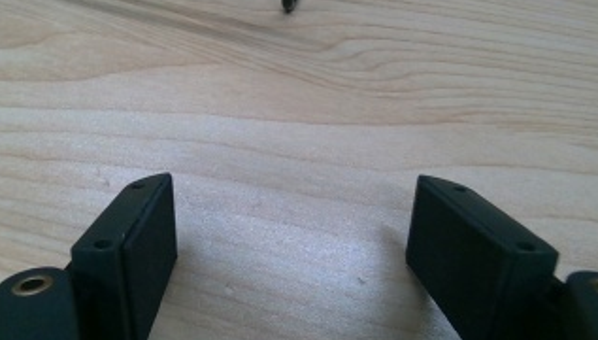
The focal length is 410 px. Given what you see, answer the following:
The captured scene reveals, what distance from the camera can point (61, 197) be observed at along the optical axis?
0.357 feet

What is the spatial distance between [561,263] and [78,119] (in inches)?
5.64

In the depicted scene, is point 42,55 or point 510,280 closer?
point 510,280

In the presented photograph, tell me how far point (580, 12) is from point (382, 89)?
9.0 cm

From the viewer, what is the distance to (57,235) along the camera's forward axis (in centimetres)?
10.3

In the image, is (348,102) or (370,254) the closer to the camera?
(370,254)

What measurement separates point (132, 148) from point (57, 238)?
0.033 m

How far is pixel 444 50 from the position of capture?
0.151 metres

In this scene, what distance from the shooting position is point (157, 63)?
0.137 meters

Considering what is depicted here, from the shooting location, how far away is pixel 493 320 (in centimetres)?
7.0

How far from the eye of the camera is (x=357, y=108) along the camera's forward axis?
13.4 cm

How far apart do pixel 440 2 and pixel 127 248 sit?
15.1 cm

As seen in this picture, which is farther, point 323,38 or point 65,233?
point 323,38

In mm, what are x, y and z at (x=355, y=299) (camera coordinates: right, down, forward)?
(14, 32, 102)

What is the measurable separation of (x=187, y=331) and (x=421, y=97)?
3.97 inches

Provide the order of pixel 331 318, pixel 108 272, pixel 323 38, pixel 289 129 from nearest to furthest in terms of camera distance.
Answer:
pixel 108 272
pixel 331 318
pixel 289 129
pixel 323 38

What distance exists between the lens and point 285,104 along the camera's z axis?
13.2 cm

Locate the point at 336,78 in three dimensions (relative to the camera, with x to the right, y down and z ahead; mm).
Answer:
(12, -30, 140)

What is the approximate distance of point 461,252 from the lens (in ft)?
0.254

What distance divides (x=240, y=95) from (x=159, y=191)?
5.9cm

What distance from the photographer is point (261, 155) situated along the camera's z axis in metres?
0.122

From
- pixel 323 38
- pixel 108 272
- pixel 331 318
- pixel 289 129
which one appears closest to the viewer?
pixel 108 272

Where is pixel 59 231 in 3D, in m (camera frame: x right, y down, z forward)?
(-0.064, 0.016, 0.104)
